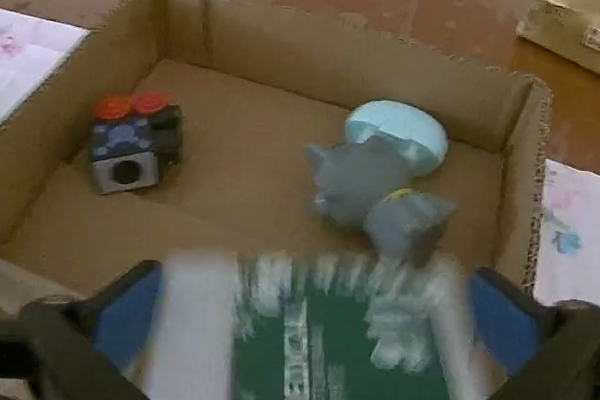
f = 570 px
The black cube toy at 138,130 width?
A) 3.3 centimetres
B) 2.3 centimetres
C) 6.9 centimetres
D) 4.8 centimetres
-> D)
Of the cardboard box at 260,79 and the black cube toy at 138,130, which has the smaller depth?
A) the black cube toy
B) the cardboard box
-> A)
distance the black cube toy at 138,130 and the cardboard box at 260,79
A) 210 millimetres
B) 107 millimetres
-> B)
